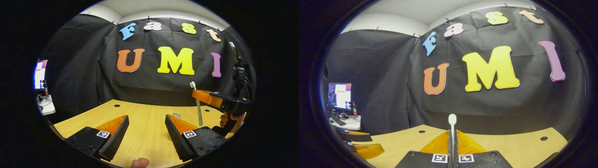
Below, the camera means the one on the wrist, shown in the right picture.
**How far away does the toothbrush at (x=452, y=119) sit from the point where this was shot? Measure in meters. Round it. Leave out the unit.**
0.14

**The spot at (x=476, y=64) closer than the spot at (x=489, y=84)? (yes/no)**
no

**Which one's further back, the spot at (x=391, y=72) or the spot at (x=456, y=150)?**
spot at (x=391, y=72)

